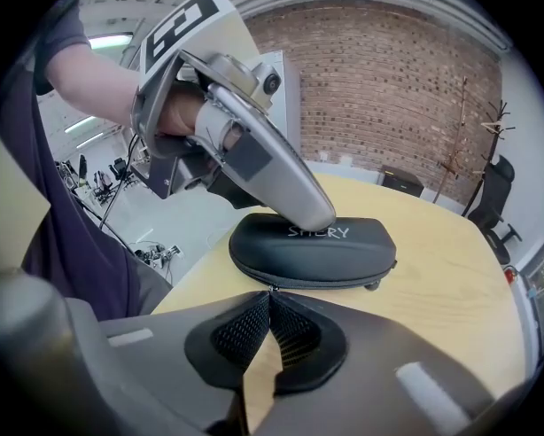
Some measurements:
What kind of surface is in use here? A pale yellow tabletop.
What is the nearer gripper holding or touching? The gripper at the bottom of the view doesn't seem to be holding anything, though its tips are right by a black case.
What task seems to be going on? Handling a black case, perhaps to open or close it, with two grippers.
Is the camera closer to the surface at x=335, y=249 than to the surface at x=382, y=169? Yes.
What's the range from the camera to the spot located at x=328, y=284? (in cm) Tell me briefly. Estimated at 8.7 cm.
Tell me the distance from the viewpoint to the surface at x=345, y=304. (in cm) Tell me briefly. 10.0 cm from the camera.
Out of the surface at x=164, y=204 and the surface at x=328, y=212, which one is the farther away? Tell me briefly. The more distant is the surface at x=164, y=204.
